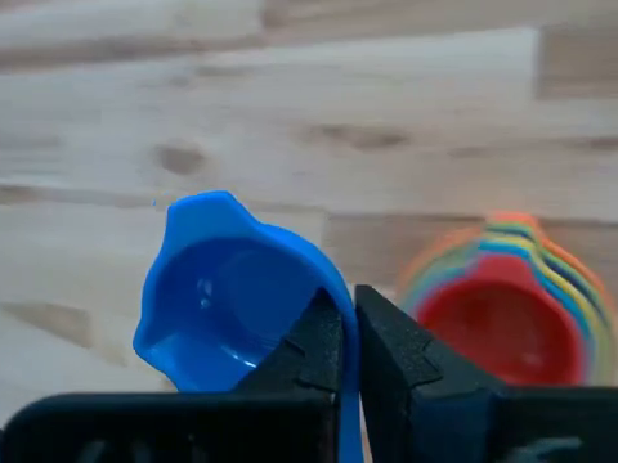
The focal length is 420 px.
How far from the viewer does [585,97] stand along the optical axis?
0.623 ft

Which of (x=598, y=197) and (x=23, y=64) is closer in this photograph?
(x=598, y=197)

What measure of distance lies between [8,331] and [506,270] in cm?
40.5

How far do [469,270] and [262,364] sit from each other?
0.11m

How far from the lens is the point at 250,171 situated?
0.841 feet

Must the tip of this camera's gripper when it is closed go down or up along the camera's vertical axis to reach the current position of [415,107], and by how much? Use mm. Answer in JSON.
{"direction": "up", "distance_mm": 83}

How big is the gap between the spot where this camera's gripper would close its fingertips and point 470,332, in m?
0.08

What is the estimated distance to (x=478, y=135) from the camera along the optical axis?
0.21m

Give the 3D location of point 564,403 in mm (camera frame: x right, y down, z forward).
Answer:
(21, 14, 35)

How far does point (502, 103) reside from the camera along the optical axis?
0.665 ft

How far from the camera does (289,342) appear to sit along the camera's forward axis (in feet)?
0.24

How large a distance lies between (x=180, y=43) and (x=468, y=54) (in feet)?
0.56

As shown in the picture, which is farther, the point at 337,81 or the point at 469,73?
the point at 337,81

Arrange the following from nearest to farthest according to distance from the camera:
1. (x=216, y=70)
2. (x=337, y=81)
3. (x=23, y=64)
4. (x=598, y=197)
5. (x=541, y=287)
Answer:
(x=541, y=287) < (x=598, y=197) < (x=337, y=81) < (x=216, y=70) < (x=23, y=64)

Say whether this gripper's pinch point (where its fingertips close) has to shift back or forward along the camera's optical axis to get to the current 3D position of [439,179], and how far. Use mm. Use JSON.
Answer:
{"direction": "forward", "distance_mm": 108}

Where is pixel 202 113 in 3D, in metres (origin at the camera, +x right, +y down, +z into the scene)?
(-0.067, -0.074, 0.263)

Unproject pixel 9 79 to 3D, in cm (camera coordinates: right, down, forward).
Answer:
(-23.4, -11.9, 32.2)

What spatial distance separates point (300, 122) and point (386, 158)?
0.05m

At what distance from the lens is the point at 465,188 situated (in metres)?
0.21

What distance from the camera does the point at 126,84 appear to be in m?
0.28

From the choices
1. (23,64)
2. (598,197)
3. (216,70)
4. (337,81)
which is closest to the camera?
(598,197)

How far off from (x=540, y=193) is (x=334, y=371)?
0.590 ft

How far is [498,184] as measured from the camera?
208mm

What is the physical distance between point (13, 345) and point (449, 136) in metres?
0.39

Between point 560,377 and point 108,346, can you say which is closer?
point 560,377

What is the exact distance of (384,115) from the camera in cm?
22.3

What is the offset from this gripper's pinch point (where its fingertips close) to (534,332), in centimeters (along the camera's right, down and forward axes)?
(7.3, 1.8, 4.4)
